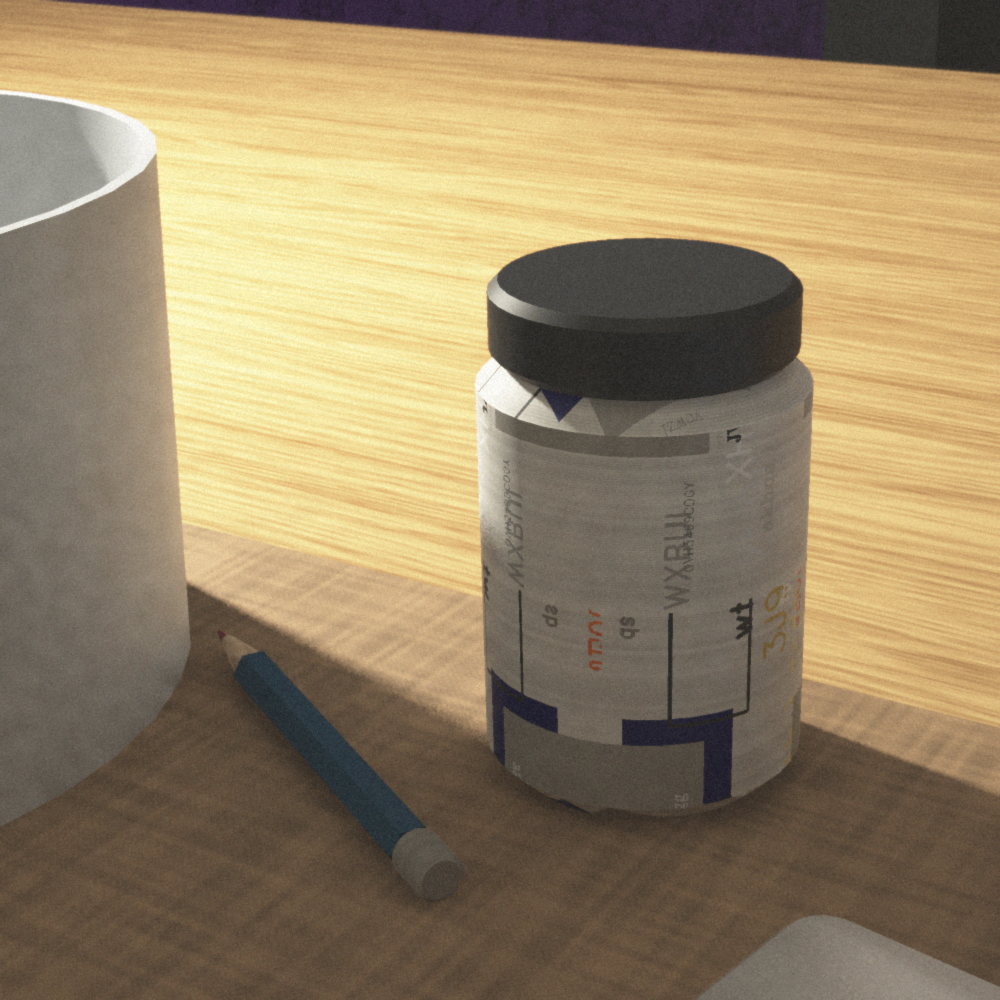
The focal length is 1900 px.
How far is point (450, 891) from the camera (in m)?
0.341
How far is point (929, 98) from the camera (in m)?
1.030
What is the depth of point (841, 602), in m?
0.454
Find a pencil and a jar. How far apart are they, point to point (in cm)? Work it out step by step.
Pencil: at (347, 775), depth ~ 36.6 cm
Jar: at (644, 522), depth ~ 33.5 cm
Gap across the image ~ 7.4 cm
Depth gap = 36.6 - 33.5 = 3.1 cm
Total distance = sqrt(gap across the image**2 + depth gap**2) = sqrt(7.4**2 + 3.1**2) = 8.0 cm
